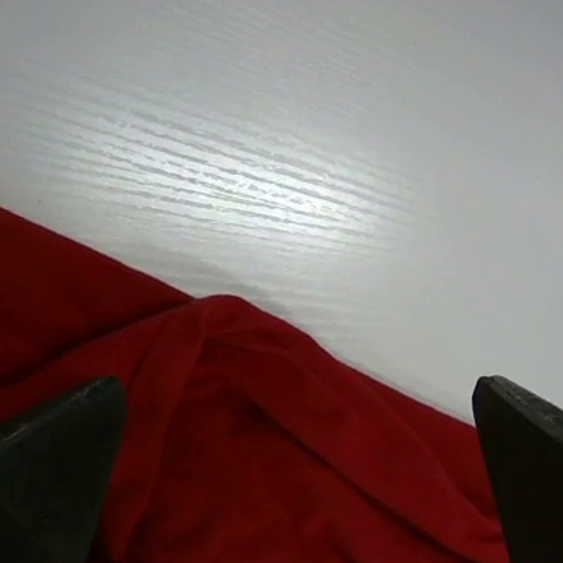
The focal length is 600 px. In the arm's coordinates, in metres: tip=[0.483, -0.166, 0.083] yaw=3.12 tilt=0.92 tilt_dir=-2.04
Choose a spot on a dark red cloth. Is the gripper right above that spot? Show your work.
Dark red cloth: pixel (301, 527)
Spot straight below the gripper: (222, 360)
Error right in the picture ≈ 0.029 m
Error up in the picture ≈ -0.064 m
Picture right, in the arm's axes = (cos(yaw), sin(yaw)) = (cos(3.12), sin(3.12)) = (-1.000, 0.022)
Picture up, in the arm's axes = (-sin(yaw), cos(yaw)) = (-0.022, -1.000)
Move = error right × picture right + error up × picture up = 0.029 × (-1.000, 0.022) + (-0.064) × (-0.022, -1.000) = (-0.028, 0.065) m
Target = tip + move = (0.483, -0.166) + (-0.028, 0.065) = (0.455, -0.101) m
Length of the move = √((-0.028)² + 0.065²) = 0.071 m
Lined up (within 0.02 m)? 0.071 ≥ 0.02, so no
